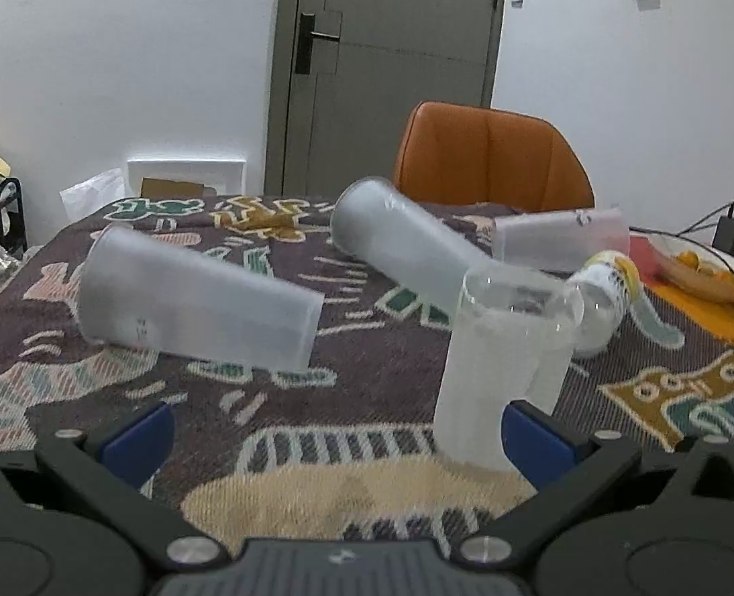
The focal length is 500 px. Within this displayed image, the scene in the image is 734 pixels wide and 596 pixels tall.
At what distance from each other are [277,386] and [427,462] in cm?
10.4

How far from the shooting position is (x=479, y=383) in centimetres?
22.2

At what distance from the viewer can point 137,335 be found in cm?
28.7

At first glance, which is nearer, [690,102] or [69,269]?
[69,269]

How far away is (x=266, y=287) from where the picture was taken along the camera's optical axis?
302 millimetres

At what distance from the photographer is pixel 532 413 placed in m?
0.12

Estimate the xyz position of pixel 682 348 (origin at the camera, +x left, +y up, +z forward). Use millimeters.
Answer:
(-297, -48, 399)

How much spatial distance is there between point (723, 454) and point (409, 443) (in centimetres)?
20.7

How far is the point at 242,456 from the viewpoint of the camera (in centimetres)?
24.3

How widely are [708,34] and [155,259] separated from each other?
1.21m

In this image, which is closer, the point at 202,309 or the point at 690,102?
the point at 202,309

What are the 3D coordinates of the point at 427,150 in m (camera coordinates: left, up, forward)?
(-0.117, 0.279, 0.915)

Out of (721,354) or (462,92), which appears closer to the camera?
(721,354)

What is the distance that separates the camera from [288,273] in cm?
44.6

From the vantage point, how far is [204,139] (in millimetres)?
1678

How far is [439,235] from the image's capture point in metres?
0.41

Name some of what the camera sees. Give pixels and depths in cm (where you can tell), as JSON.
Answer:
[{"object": "worktop", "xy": [385, 488], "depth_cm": 23.8}, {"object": "clear cup", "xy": [503, 361]}]

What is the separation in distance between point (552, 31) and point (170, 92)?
1.34 m
